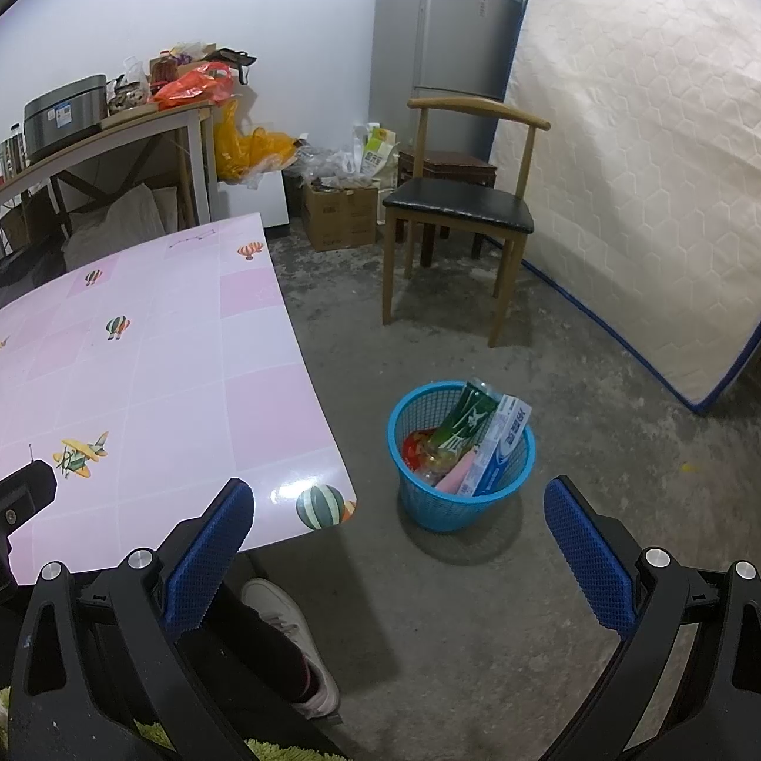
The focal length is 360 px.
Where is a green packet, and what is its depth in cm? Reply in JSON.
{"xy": [473, 409], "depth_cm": 59.6}
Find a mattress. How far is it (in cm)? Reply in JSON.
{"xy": [676, 197], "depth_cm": 79.6}
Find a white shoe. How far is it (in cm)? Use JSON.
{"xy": [261, 594], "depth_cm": 50.1}
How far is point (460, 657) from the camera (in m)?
0.490
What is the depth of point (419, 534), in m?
0.661
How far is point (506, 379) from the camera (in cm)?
98.7
